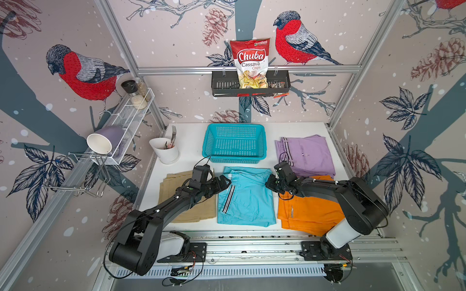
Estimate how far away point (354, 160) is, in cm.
104.1
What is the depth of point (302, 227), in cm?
79.6
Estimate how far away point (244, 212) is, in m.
0.837
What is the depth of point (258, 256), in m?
0.741
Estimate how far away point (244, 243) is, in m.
0.784
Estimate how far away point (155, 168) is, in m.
1.044
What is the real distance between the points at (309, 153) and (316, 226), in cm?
41.7
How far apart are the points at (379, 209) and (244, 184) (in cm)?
58.1
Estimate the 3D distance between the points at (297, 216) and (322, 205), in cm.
13.4
